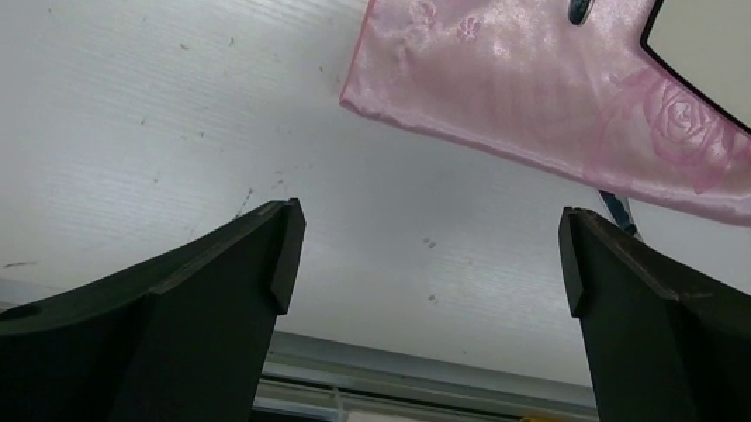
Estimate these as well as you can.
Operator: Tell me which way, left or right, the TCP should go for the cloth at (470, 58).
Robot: Right.
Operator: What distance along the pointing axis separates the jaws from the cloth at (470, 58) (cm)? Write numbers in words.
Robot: Eighteen centimetres.
